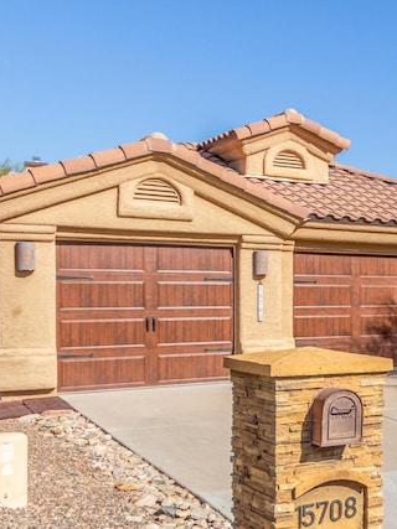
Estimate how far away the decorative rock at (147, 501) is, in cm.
636.3
